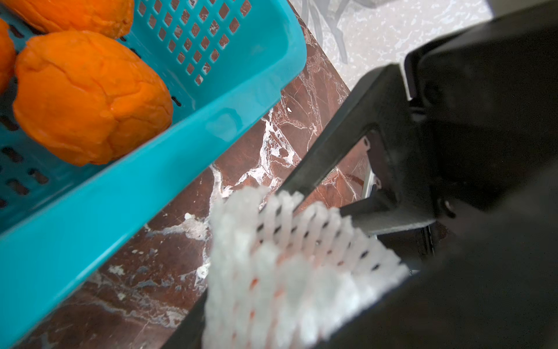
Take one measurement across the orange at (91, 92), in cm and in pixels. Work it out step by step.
Physical span ~ 6.1 cm
Endpoints: (50, 150), (125, 46)
Apparent span = sqrt((125 - 50)**2 + (150 - 46)**2) = 128 px
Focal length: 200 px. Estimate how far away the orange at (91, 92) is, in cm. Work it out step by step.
Depth = focal length * physical span / apparent span = 200 * 6.1 / 128 = 9.5 cm
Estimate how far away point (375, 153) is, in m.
0.084
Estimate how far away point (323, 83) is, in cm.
35.4
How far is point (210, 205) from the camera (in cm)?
17.0
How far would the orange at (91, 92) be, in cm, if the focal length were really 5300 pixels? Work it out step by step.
Depth = focal length * physical span / apparent span = 5300 * 6.1 / 128 = 252.6 cm
